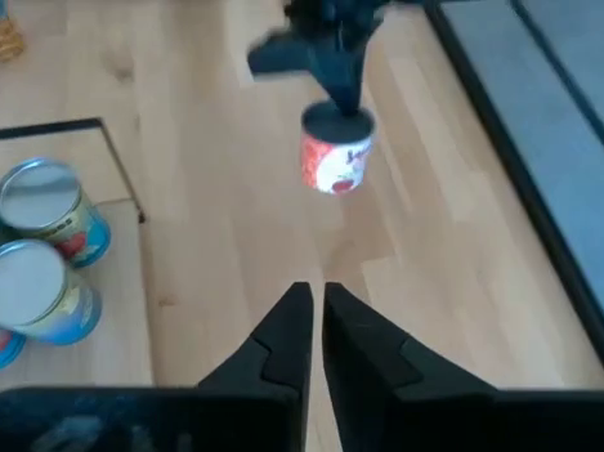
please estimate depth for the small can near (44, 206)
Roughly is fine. 35 cm
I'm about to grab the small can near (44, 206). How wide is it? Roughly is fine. 6 cm
